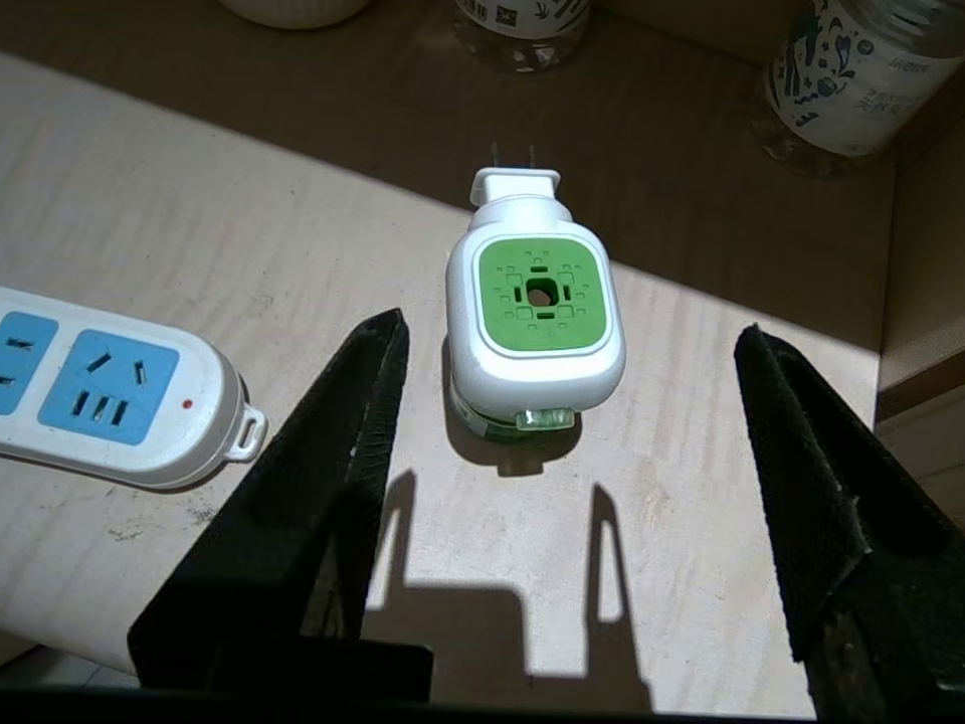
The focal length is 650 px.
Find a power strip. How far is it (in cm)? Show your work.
Position in the image: (36, 378)
Edges: (40, 461), (76, 305)
Apparent span = √((76 − 40)² + (461 − 305)²) = 160 px
Physical span ≈ 5.3 cm
Distance = focal length × physical span / apparent span = 650 × 5.3 / 160 = 21.5 cm
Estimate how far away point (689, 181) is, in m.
0.313
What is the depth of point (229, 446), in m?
0.230
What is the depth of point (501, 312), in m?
0.184
